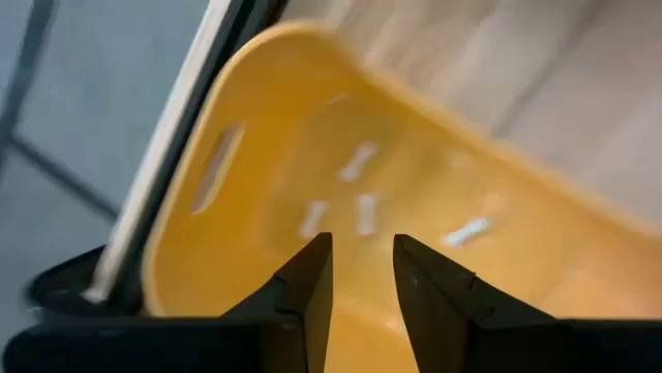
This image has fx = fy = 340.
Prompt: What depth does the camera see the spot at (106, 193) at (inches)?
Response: approximately 49.6 in

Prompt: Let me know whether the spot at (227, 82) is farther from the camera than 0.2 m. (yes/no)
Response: no

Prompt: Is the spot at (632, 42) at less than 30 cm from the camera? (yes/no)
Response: yes

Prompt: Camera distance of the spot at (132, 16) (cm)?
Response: approximately 107.5 cm

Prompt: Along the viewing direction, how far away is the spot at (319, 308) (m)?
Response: approximately 0.072 m

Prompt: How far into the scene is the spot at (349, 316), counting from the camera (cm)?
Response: approximately 20.8 cm

